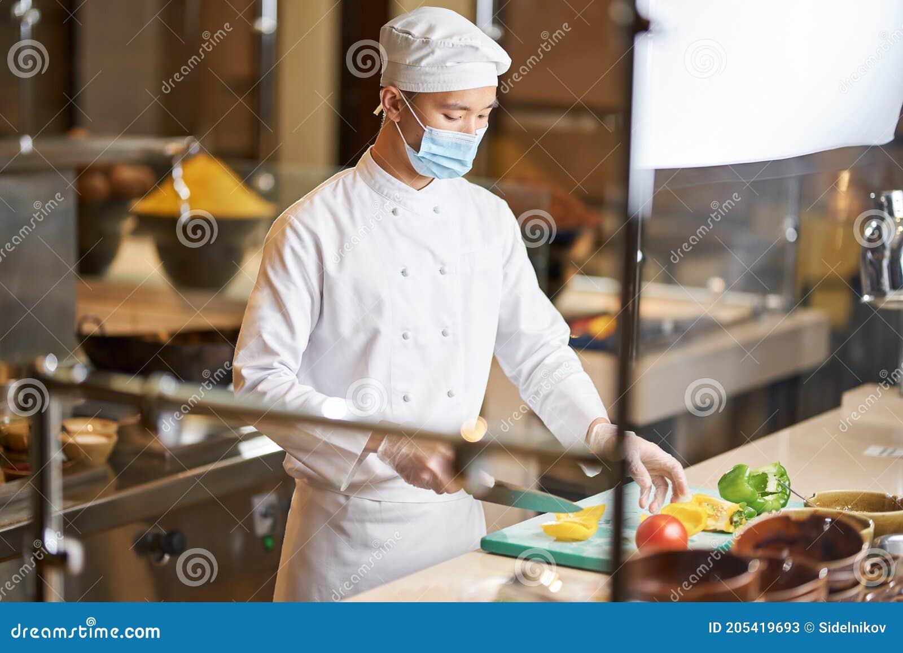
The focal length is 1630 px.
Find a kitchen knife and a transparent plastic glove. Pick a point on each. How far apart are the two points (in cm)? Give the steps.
Kitchen knife: at (519, 496), depth ≈ 250.5 cm
Transparent plastic glove: at (642, 465), depth ≈ 258.9 cm
Offset across the image ≈ 20.3 cm
Depth offset = 258.9 - 250.5 = 8.4 cm
Straight-line distance = √(offset across the image² + depth offset²) = √(20.3² + 8.4²) = 22.0 cm
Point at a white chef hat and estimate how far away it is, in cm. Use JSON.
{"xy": [438, 52], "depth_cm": 269.3}
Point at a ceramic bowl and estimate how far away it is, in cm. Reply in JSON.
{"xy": [692, 576], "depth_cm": 226.4}
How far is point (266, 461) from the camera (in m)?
3.442
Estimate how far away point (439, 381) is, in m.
2.850
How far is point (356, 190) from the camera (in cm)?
284.4
